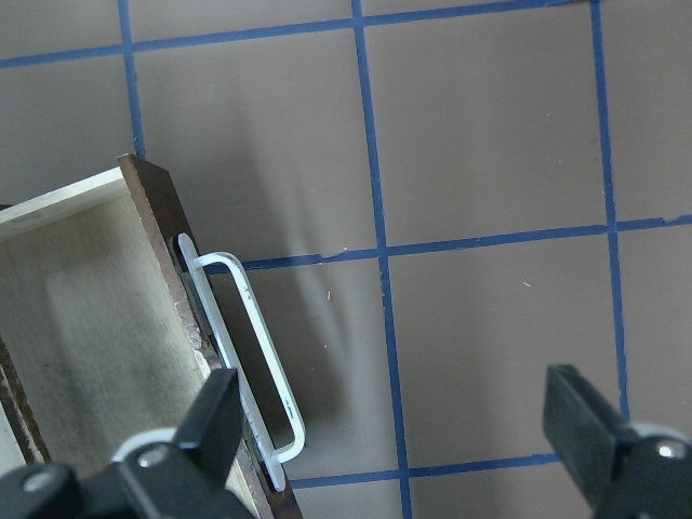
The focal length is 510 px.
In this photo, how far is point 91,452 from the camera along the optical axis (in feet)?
1.363

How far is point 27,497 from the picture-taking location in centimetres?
8.8

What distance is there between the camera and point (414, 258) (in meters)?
0.515

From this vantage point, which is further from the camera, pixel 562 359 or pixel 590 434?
pixel 562 359

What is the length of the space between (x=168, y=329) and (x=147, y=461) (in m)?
0.342

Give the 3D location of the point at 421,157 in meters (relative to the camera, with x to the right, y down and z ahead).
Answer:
(0.067, -0.101, 0.510)

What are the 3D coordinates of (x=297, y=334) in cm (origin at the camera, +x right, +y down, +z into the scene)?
(-5.8, 7.9, 52.0)

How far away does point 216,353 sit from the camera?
359 mm

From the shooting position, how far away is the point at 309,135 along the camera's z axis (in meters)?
0.509

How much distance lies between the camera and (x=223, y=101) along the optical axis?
50.7 centimetres

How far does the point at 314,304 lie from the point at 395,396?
0.127 meters

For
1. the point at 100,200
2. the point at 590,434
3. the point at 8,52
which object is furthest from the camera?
the point at 8,52

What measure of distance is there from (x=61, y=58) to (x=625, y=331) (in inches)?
25.04

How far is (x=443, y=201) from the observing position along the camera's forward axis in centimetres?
51.2

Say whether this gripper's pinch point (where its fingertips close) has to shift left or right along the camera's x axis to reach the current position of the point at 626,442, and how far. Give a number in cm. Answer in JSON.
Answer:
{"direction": "right", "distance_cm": 4.6}

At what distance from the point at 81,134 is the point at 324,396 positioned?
1.189ft

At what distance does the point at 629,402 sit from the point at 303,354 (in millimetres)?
344

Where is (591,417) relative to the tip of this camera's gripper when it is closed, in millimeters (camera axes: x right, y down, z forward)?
(43, -2, -43)

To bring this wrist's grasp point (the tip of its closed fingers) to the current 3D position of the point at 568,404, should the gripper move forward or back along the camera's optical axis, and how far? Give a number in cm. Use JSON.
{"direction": "back", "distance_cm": 3.1}

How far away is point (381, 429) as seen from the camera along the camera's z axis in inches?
20.69

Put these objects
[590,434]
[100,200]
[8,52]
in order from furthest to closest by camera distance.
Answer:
[8,52]
[100,200]
[590,434]

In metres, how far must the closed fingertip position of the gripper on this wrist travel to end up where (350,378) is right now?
0.374

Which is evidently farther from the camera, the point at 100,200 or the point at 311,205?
the point at 311,205

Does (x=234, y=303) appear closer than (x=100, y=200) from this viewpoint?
No

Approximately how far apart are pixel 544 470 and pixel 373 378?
205 millimetres

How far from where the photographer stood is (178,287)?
1.110 ft

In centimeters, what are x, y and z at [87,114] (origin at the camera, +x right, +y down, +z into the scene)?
(-26.9, -14.4, 50.7)
